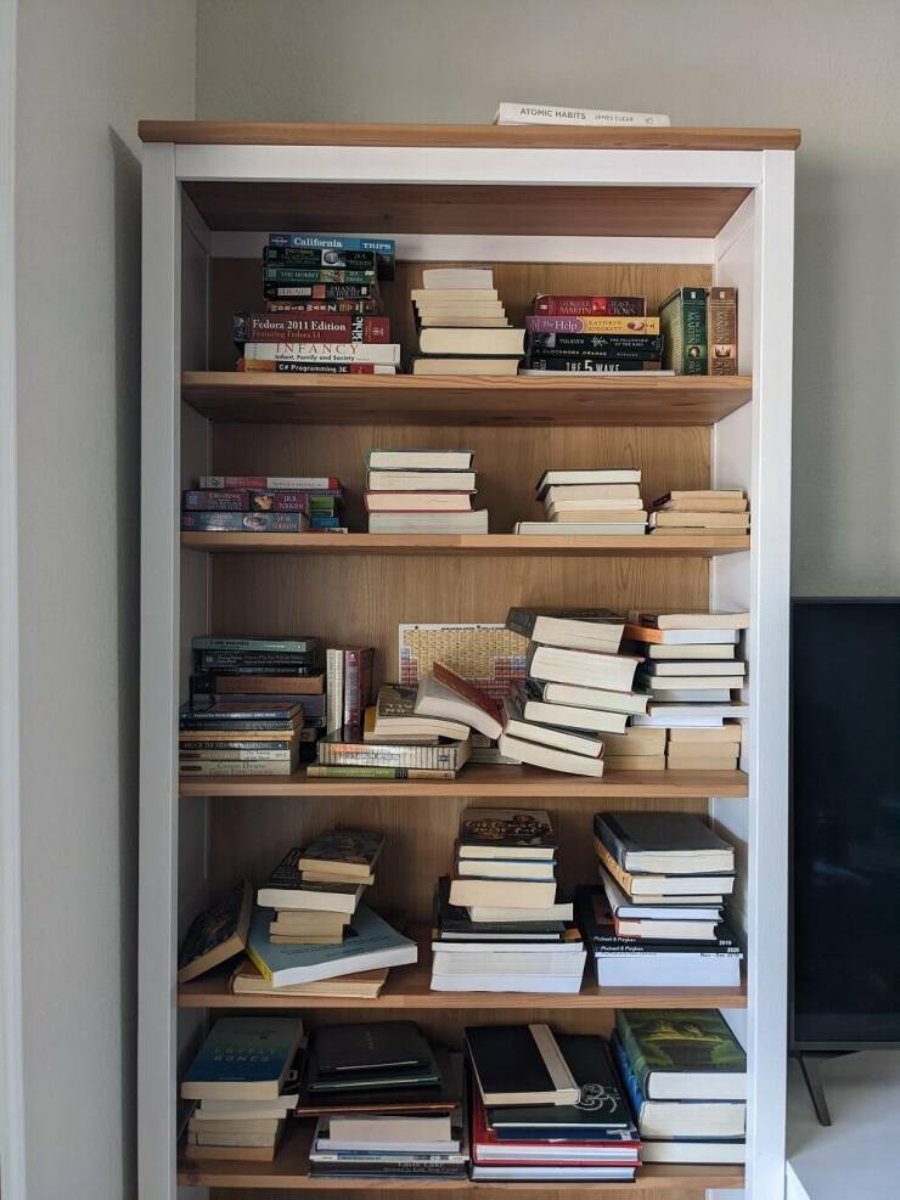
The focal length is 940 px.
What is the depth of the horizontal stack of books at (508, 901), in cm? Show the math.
Edge pixels: (508, 809), (509, 994)
Physical span ≈ 29.7 cm
Apparent span = √((509 − 508)² + (994 − 809)²) = 185 px
Depth = focal length × physical span ÷ apparent span = 940 × 29.7 ÷ 185 = 150.9 cm
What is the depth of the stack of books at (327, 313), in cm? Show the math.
Edge pixels: (235, 346), (399, 346)
Physical span ≈ 26.5 cm
Apparent span = 399 − 235 = 164 px
Depth = focal length × physical span ÷ apparent span = 940 × 26.5 ÷ 164 = 151.9 cm
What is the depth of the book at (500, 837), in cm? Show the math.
Edge pixels: (457, 835), (555, 837)
Physical span ≈ 16.5 cm
Apparent span = √((555 − 457)² + (837 − 835)²) = 98 px
Depth = focal length × physical span ÷ apparent span = 940 × 16.5 ÷ 98 = 158.3 cm
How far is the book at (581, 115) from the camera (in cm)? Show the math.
Edge pixels: (495, 114), (669, 118)
Physical span ≈ 26.7 cm
Apparent span = √((669 − 495)² + (118 − 114)²) = 174 px
Depth = focal length × physical span ÷ apparent span = 940 × 26.7 ÷ 174 = 144.2 cm
